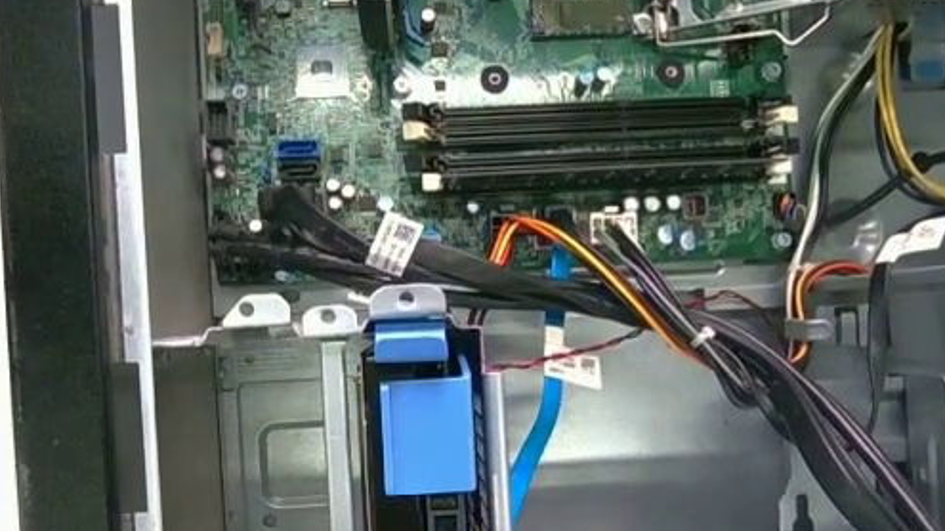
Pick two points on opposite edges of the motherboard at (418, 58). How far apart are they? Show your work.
Actual span ≈ 24.1 cm
Edges: (205, 58), (783, 58)
Apparent span = 783 - 205 = 578 px
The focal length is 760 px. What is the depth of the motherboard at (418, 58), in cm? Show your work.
Distance = focal length × actual span / apparent span = 760 × 24.1 / 578 = 31.7 cm
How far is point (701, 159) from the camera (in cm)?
31.4
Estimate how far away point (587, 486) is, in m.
0.333
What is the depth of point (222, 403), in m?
0.321
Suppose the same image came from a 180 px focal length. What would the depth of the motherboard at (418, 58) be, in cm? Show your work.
Distance = focal length × actual span / apparent span = 180 × 24.1 / 578 = 7.5 cm
